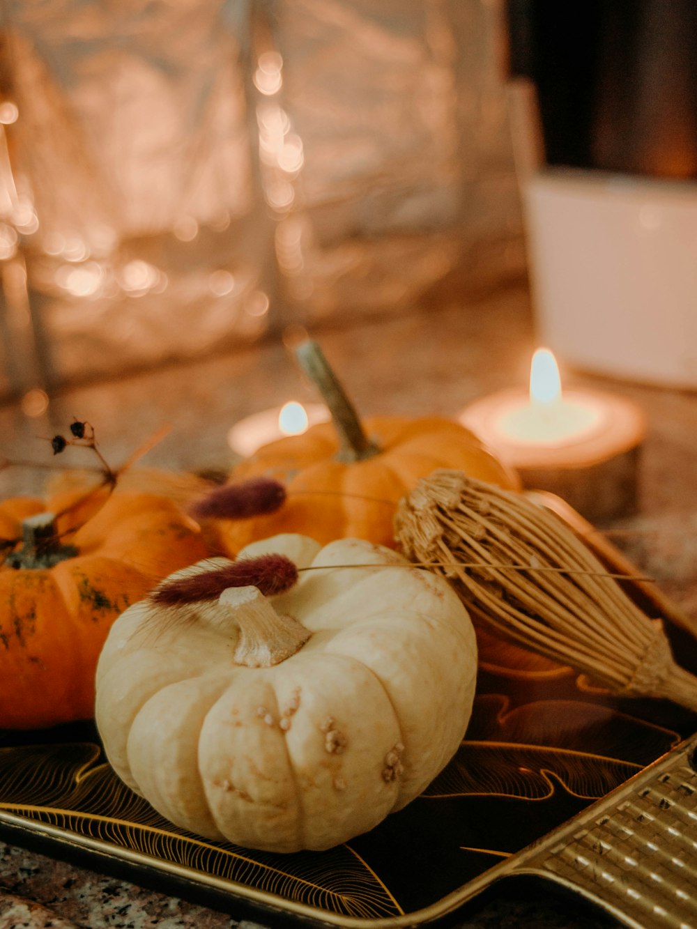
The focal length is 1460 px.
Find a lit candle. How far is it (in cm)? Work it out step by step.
Pixel: (565, 440)
Opposite edges: (484, 396), (636, 482)
Size in the image = √((636 - 484)² + (482 - 396)²) = 175 px
Physical size ≈ 6.6 cm
Distance from the camera = focal length × physical size / size in the image = 1460 × 6.6 / 175 = 55.1 cm
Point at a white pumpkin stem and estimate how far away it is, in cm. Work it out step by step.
Pixel: (261, 629)
Opposite edges: (227, 589), (287, 657)
Size in the image = √((287 - 227)² + (657 - 589)²) = 91 px
Physical size ≈ 2.2 cm
Distance from the camera = focal length × physical size / size in the image = 1460 × 2.2 / 91 = 35.3 cm
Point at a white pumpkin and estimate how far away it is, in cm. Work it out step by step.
Pixel: (297, 705)
Opposite edges: (104, 747), (475, 649)
Size in the image = √((475 - 104)² + (747 - 649)²) = 384 px
Physical size ≈ 9.2 cm
Distance from the camera = focal length × physical size / size in the image = 1460 × 9.2 / 384 = 35.0 cm
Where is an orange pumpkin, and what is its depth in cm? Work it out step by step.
Pixel: (354, 467)
Opposite edges: (220, 520), (477, 440)
Size in the image = √((477 - 220)² + (520 - 440)²) = 269 px
Physical size ≈ 8.3 cm
Distance from the camera = focal length × physical size / size in the image = 1460 × 8.3 / 269 = 45.0 cm
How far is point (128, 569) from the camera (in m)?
0.409
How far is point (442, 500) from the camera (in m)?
0.387
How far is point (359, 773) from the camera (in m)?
0.341
